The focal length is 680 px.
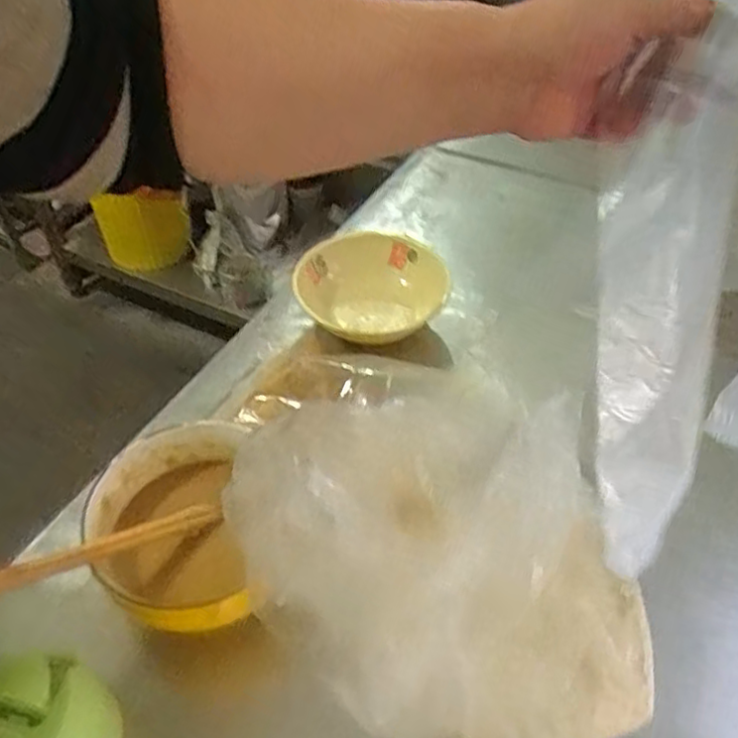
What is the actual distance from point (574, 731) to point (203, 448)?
32.9 centimetres

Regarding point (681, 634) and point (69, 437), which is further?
point (69, 437)

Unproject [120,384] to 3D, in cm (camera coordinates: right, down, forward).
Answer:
(-64.8, 4.0, 176.4)

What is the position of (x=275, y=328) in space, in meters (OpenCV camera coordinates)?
(-0.099, -0.043, 0.716)

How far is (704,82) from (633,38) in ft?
0.166

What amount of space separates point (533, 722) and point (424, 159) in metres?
0.761

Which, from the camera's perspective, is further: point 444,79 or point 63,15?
point 444,79

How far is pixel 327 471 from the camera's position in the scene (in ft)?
1.115

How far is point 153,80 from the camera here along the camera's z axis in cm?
32.5

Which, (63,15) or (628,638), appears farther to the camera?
(628,638)

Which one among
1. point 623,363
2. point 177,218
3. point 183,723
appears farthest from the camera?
point 177,218

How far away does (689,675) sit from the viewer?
472mm

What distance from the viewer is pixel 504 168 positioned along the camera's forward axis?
94.6cm

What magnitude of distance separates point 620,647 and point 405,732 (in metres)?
0.226

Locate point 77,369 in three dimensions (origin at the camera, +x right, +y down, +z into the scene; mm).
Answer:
(-777, 1, 1806)

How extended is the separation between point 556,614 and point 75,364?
1648 mm

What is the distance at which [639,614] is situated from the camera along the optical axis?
472 mm

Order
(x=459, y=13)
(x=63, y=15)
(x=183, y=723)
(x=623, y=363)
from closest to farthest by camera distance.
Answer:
1. (x=63, y=15)
2. (x=459, y=13)
3. (x=623, y=363)
4. (x=183, y=723)

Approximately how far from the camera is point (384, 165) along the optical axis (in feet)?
3.423

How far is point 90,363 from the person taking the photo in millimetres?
1817

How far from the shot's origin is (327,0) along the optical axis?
0.343 meters

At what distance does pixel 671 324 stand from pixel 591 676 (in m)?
0.234

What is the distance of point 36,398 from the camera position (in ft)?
5.712
